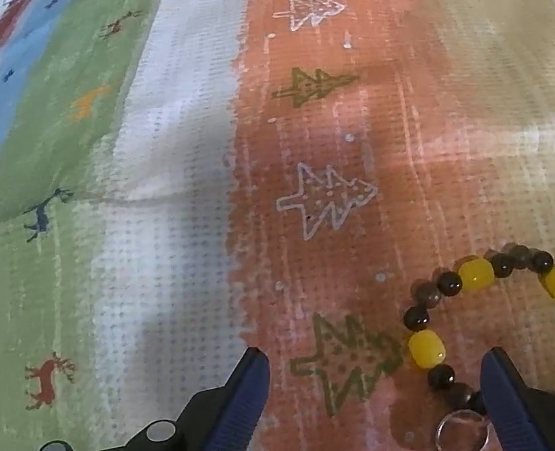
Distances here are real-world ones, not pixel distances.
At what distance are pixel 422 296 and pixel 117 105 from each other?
0.631 ft

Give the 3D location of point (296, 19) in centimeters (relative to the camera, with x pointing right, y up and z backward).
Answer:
(0.6, 12.4, -21.8)

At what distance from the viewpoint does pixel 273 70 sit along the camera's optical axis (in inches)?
7.95

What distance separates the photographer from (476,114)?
0.541 ft

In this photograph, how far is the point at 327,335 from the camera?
140mm

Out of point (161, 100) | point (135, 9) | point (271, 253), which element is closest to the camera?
point (271, 253)

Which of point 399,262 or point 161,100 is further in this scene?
point 161,100

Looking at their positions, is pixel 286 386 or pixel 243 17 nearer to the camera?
pixel 286 386

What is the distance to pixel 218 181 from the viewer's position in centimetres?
17.6

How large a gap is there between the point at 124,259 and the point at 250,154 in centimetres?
7.3

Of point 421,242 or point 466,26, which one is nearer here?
point 421,242

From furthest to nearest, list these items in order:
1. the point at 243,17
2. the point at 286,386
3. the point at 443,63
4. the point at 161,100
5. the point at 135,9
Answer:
the point at 135,9 → the point at 243,17 → the point at 161,100 → the point at 443,63 → the point at 286,386

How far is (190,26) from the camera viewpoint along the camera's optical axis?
23.3cm

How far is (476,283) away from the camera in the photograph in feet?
0.446

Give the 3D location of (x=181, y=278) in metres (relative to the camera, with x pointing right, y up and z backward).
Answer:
(-0.040, -0.021, -0.160)

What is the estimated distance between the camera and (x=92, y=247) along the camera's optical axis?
17.2 cm

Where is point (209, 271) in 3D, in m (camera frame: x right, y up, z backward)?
(-0.028, -0.018, -0.159)

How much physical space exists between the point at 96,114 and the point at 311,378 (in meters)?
0.188

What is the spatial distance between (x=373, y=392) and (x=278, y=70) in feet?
0.530

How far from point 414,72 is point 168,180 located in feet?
0.429

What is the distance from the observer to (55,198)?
0.187 m

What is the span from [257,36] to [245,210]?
0.114m

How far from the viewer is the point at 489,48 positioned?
18.4cm
